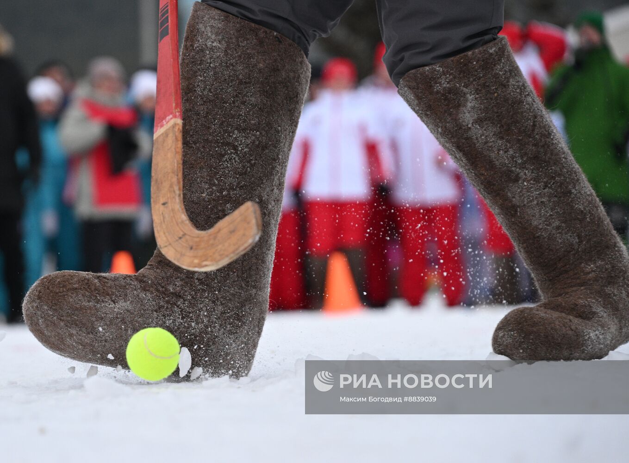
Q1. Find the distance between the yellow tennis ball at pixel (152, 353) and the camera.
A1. 1.30 m

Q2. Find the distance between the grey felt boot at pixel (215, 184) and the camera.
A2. 1.33 m

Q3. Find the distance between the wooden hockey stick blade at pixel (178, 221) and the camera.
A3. 1.30 m

